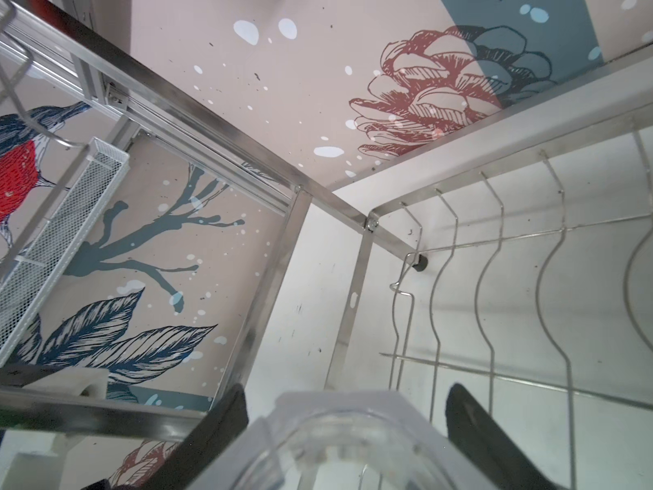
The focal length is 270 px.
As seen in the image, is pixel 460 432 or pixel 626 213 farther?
pixel 626 213

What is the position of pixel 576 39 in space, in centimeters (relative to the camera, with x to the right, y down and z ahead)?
(21.9, -16.8, 22.1)

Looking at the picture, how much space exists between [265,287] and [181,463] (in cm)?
12.7

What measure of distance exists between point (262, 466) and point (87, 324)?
650 mm

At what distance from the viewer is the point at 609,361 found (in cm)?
14.0

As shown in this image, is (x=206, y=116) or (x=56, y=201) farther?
(x=56, y=201)

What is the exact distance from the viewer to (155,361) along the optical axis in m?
0.60

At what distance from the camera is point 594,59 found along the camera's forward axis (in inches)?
8.82

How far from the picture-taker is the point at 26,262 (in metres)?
0.48

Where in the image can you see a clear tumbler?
(340, 445)

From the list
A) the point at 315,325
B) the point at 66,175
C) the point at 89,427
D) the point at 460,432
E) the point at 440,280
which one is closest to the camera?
the point at 460,432

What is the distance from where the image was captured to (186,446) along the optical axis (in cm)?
7.0

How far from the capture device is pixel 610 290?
150mm

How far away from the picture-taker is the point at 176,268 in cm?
63.2

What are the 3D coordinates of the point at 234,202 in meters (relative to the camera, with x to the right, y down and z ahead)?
(-0.224, -0.099, 0.704)

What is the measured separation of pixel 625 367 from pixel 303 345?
0.33 m

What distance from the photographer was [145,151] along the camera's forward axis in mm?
614

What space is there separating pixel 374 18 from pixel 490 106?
6.24 inches
